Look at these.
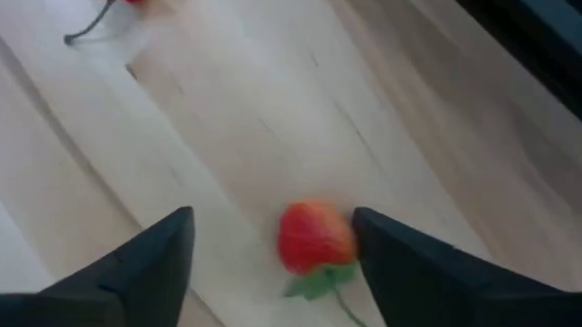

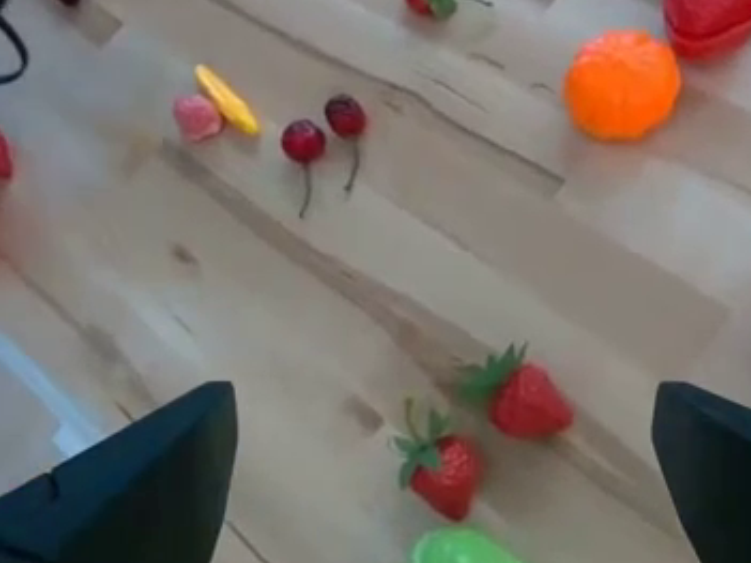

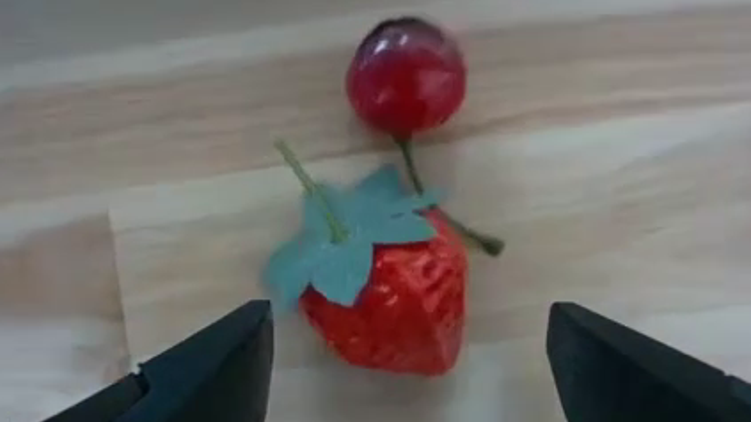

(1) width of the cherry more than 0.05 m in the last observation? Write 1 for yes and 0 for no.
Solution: 0
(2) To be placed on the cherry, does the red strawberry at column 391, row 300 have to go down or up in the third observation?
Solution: up
